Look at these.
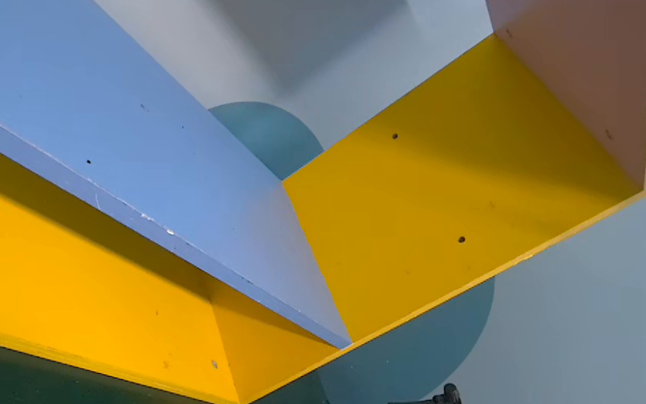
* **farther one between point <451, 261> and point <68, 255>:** point <451, 261>
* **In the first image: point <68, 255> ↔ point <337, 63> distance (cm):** 39.8
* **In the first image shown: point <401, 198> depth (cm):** 54.7
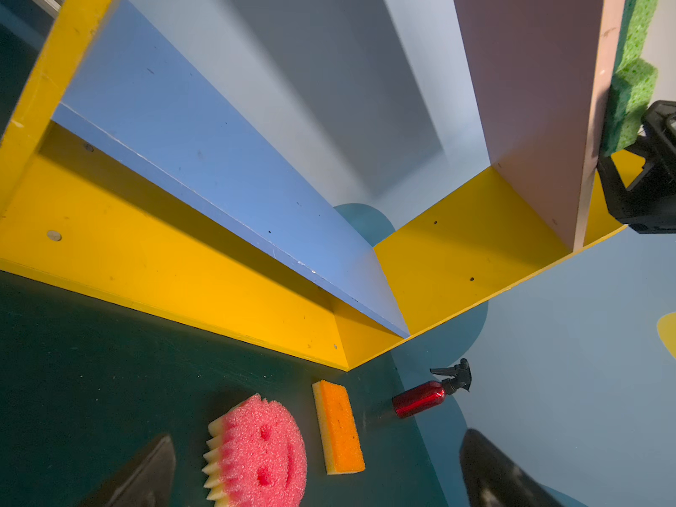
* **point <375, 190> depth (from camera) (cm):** 63.7
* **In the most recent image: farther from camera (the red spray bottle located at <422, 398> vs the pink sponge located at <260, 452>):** red spray bottle
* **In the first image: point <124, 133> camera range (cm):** 28.4
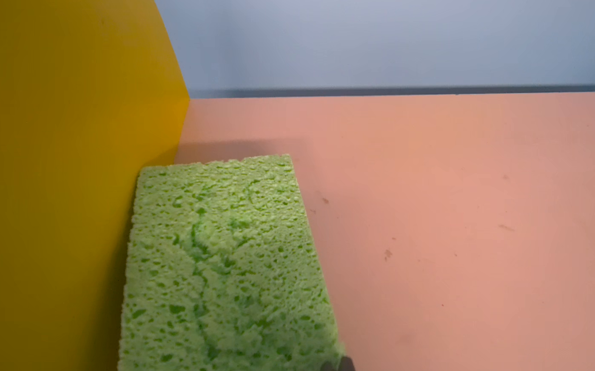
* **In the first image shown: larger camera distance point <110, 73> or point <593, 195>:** point <593, 195>
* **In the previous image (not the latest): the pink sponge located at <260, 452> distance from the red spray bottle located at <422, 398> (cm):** 46.1
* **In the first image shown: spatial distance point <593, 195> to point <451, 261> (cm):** 11.3
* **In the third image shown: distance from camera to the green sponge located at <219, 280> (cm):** 10.4
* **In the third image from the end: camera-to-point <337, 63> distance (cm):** 65.5
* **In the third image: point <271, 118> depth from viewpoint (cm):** 20.7
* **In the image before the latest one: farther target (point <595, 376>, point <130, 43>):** point <595, 376>
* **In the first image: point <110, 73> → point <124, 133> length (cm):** 5.1
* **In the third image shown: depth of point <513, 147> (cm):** 18.5
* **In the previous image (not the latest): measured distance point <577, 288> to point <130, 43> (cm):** 88.5
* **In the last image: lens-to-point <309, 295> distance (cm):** 9.9
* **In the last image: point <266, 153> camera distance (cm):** 18.6
